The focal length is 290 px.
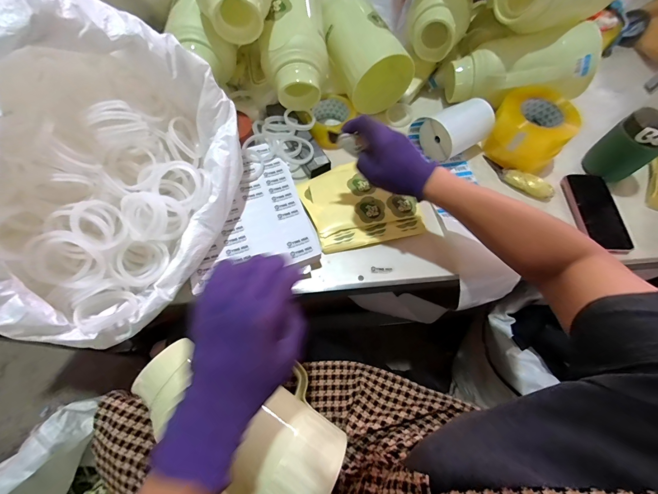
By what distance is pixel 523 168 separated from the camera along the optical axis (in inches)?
23.01

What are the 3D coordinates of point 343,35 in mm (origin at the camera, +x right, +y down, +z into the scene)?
(28, -413, 569)

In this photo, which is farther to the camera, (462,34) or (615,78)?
(615,78)

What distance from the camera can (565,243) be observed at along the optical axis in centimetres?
35.7

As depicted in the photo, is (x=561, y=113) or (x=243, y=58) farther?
(x=243, y=58)

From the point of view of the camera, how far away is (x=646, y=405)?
0.613 feet

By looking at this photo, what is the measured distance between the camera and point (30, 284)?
338 mm

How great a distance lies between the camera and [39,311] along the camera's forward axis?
302mm

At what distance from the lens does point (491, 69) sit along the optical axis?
0.56 metres

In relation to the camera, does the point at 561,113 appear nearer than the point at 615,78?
Yes

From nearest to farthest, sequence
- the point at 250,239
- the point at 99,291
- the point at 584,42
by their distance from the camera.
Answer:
1. the point at 99,291
2. the point at 250,239
3. the point at 584,42

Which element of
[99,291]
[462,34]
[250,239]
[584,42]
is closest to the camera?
[99,291]

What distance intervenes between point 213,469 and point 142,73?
19.00 inches

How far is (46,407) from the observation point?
2.908 feet

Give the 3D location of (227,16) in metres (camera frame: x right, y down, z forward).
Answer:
(-0.163, -0.368, 0.465)

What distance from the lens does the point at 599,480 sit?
0.590ft

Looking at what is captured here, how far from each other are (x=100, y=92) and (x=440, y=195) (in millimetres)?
476

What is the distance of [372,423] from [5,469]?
2.264ft

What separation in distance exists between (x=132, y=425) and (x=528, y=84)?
2.766 ft

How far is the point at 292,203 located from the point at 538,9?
0.55 m

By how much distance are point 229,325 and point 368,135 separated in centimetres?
30.6

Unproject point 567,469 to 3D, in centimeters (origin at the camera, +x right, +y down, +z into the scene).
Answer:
(16.0, 14.9, 19.5)

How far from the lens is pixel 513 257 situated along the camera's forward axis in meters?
0.40
